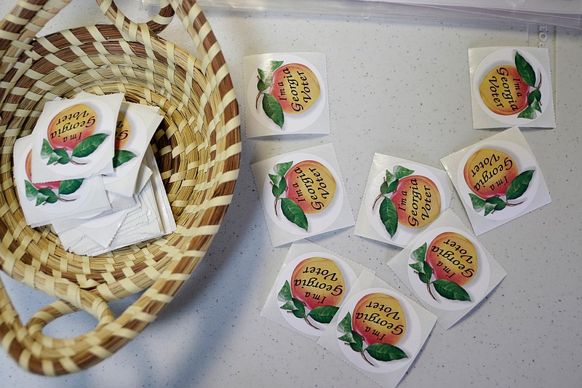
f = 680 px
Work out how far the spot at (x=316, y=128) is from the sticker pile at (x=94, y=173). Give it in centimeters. 15.9
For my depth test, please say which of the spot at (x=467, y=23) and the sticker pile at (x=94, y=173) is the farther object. spot at (x=467, y=23)
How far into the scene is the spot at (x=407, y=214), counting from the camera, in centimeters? 49.6
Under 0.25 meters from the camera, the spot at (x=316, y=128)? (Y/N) N.
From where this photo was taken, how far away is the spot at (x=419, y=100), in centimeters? 50.9
